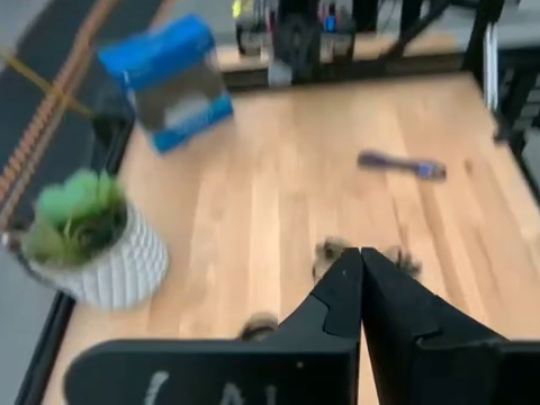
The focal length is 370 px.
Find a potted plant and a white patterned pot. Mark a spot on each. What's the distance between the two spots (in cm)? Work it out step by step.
Potted plant: pixel (93, 249), depth ≈ 42.9 cm
White patterned pot: pixel (116, 280), depth ≈ 46.1 cm
Offset across the image ≈ 4.5 cm
Depth offset = 46.1 - 42.9 = 3.2 cm
Distance = √(offset across the image² + depth offset²) = √(4.5² + 3.2²) = 5.5 cm
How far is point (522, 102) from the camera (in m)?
0.855
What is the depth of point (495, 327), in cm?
48.6
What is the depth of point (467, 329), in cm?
6.1
